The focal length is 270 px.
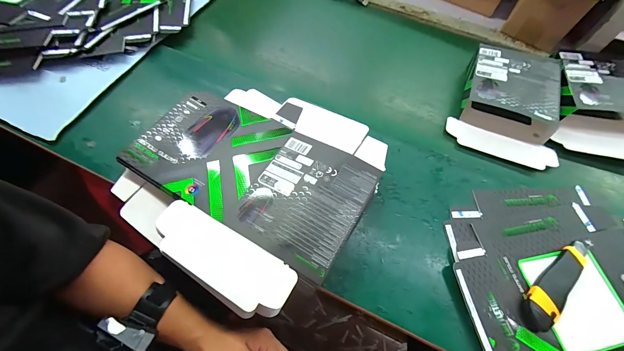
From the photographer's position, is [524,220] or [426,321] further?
[524,220]

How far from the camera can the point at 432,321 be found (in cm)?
36.5

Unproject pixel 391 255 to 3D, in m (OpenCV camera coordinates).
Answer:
(0.119, 0.120, 0.407)

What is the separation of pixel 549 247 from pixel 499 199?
0.094 m

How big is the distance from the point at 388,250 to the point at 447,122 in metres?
0.298

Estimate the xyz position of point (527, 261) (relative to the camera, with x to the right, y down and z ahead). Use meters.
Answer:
(0.323, 0.128, 0.408)

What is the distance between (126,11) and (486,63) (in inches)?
28.14

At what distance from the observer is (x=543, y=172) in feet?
1.610

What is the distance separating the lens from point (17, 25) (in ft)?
1.703

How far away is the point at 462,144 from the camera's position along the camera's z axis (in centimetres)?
52.0

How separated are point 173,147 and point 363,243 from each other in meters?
0.333

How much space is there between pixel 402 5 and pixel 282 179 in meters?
0.665

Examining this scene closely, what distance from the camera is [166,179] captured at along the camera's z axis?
412 mm

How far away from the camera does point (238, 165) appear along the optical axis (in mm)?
409

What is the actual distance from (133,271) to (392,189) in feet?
1.331

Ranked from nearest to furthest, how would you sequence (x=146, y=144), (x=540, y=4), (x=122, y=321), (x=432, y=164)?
(x=122, y=321) < (x=146, y=144) < (x=432, y=164) < (x=540, y=4)

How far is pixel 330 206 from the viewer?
370mm

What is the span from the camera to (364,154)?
0.415m

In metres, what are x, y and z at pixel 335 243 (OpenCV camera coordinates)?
(0.030, 0.086, 0.344)

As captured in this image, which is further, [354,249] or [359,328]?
[359,328]

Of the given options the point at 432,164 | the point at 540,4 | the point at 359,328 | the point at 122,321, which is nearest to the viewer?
the point at 122,321

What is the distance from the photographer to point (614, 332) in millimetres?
368

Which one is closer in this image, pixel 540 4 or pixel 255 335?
pixel 255 335
